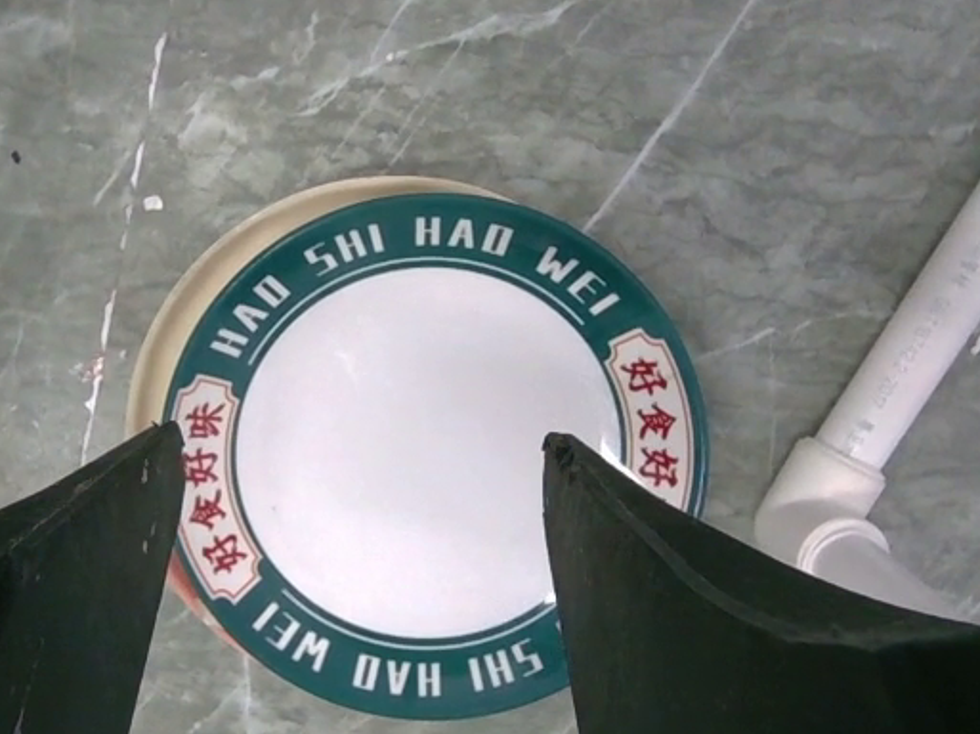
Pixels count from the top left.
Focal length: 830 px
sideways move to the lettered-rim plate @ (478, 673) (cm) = right: 4.0
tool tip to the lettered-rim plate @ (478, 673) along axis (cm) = 2.7
